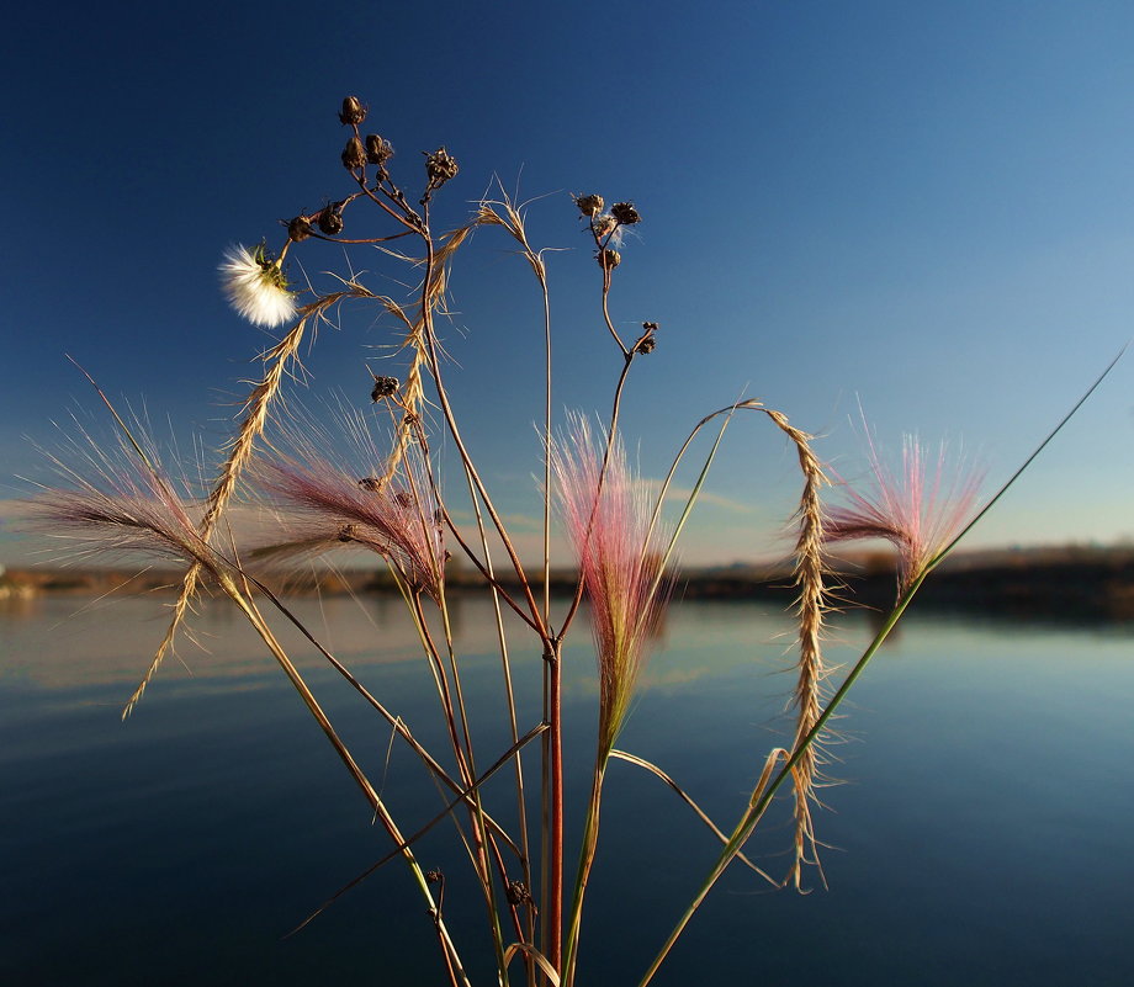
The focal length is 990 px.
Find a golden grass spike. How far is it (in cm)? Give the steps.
Location: (805, 646)
Opposite edges: (801, 431), (801, 890)
Size in the image = 890 - 431 = 459 px
True size ≈ 14.0 cm
Depth = focal length × true size / size in the image = 990 × 14.0 / 459 = 30.2 cm
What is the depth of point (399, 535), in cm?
27.1
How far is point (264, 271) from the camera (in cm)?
28.2
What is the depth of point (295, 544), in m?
0.282
